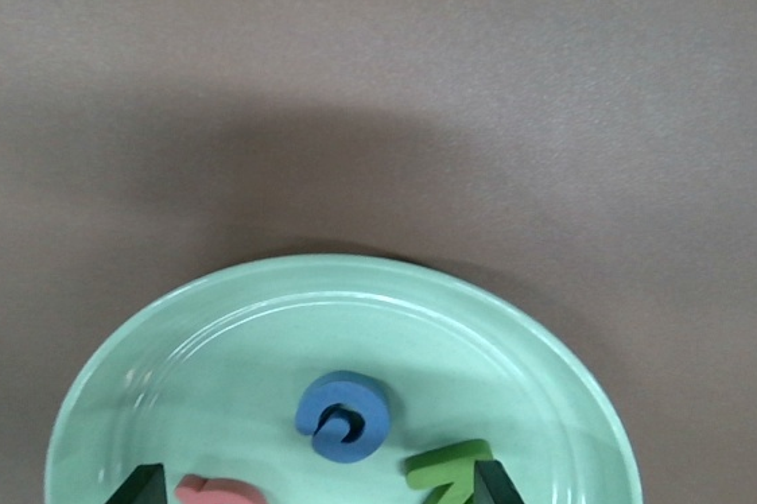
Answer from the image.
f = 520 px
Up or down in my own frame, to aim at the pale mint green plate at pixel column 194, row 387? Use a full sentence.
In the camera picture, the vertical way to aim at the pale mint green plate at pixel column 194, row 387 is up.
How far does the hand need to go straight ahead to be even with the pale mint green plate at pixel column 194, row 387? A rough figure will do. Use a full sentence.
Counting only the direction the gripper points, the pale mint green plate at pixel column 194, row 387 is ahead of the jaw tips by 2 centimetres.
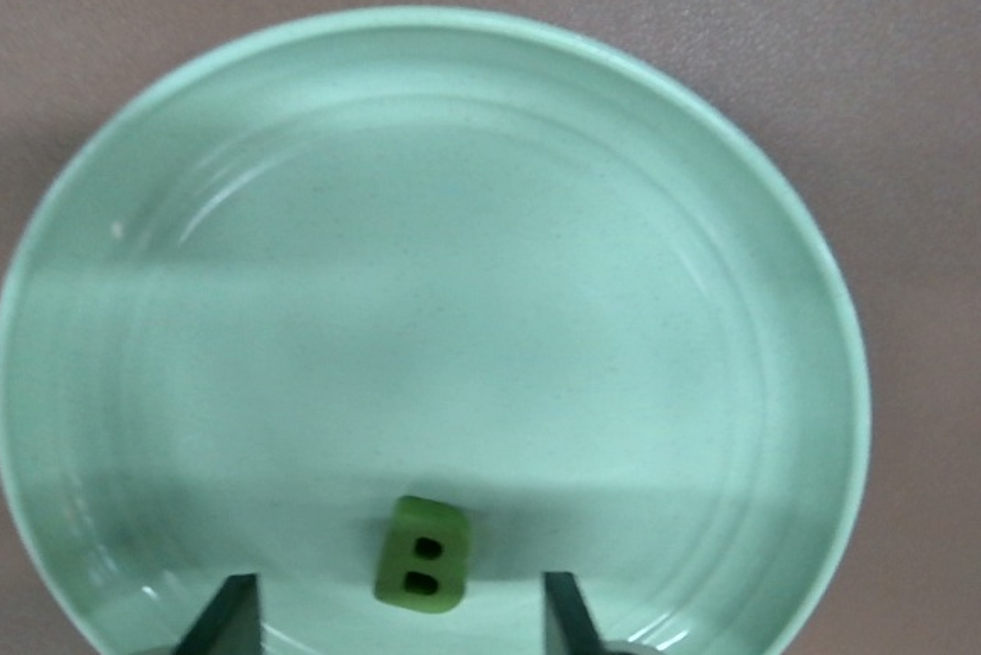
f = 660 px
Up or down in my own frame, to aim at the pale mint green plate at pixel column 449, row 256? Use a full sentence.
In the camera picture, the vertical way to aim at the pale mint green plate at pixel column 449, row 256 is up.
